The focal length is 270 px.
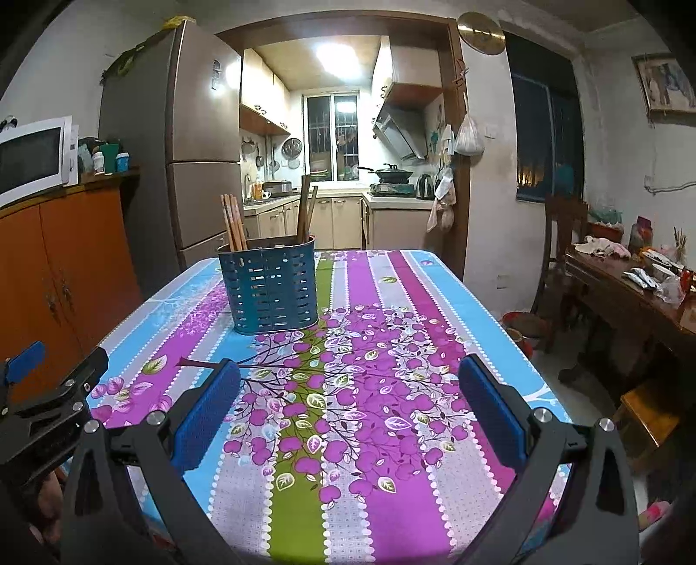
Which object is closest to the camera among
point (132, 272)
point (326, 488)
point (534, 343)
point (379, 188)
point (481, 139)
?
point (326, 488)

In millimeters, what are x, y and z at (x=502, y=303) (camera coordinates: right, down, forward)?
(1107, 118, 1712)

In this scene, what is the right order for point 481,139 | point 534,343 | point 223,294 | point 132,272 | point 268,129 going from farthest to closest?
point 268,129 → point 534,343 → point 481,139 → point 132,272 → point 223,294

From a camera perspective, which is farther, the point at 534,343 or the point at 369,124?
the point at 369,124

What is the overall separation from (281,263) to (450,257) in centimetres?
160.2

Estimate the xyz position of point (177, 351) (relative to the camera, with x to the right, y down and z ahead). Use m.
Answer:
(-0.282, 0.105, 0.364)

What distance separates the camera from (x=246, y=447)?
8.77 inches

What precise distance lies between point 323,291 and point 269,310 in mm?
178

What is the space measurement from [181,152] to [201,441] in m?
1.109

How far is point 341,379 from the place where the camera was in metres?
0.323

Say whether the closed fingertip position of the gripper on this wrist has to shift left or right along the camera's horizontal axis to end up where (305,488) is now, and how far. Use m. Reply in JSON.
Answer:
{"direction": "left", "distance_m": 0.040}

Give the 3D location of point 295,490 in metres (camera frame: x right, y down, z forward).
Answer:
(-0.048, 0.180, 0.183)

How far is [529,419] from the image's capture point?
6.5 cm

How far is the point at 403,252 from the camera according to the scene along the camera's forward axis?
0.821m

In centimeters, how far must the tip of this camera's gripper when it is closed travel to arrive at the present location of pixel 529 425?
8.8

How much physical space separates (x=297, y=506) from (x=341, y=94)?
4.080m

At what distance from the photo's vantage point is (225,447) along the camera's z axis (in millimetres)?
219

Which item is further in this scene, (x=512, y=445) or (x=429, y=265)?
(x=429, y=265)

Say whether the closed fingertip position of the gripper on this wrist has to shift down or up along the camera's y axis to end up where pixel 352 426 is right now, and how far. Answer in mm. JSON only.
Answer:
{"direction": "down", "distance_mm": 110}

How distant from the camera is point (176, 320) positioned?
0.456 m

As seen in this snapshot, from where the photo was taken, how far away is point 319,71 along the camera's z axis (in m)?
2.377

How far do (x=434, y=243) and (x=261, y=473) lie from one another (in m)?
1.853

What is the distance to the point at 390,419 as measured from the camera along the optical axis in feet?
0.854

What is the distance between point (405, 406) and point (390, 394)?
0.025 meters

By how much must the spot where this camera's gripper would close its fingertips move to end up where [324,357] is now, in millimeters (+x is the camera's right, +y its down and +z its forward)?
(-36, 62, 237)

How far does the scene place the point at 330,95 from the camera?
3036mm

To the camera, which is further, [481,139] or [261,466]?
[481,139]
